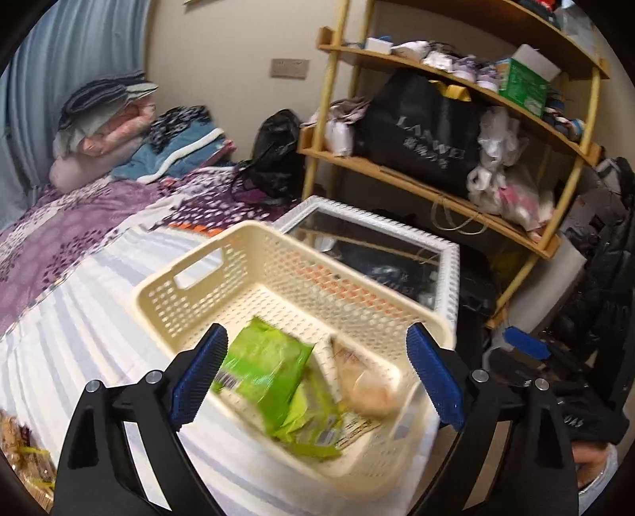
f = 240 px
> Estimate depth: the spot at pixel <220, 128>. No need to be exact.
1.04 metres from the camera.
> What distance is there between the spot at pixel <321, 225> and the spot at pixel <350, 467>? No need to be exact.
0.49 metres or so.
> How much distance separates the camera from the spot at pixel <287, 387>? No need to be exact.
Roughly 0.17 metres.
> distance from camera to the spot at pixel <321, 225>? No need to be exact.
Roughly 0.57 metres.
> Range to the spot at pixel <499, 366>? No need to be exact.
I'd say 0.12 metres.
> What's the camera depth reading for the spot at pixel <368, 312>? No need to be exact.
It's roughly 0.28 metres from the lens.
> Which of the two, the spot at pixel <350, 467> or the spot at pixel <174, 87>, is further from the camera?
The spot at pixel <174, 87>, I'd say.
